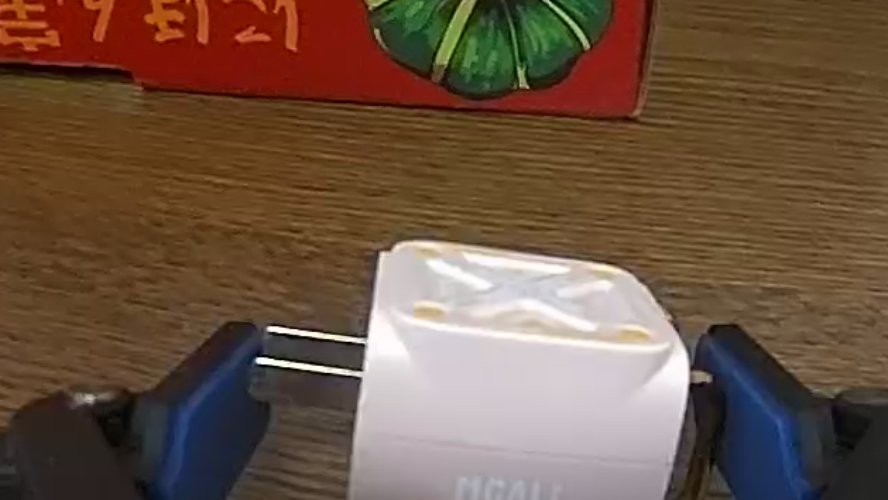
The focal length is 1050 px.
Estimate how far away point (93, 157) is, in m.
0.247
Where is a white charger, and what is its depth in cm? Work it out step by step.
Pixel: (516, 397)
Edge pixels: (256, 374), (685, 422)
Span in pixels = √((685 − 256)² + (422 − 374)²) = 432 px
True span ≈ 5.1 cm
Depth = focal length × true span / span in pixels = 1050 × 5.1 / 432 = 12.4 cm
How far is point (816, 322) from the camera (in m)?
0.199
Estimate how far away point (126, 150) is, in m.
0.250
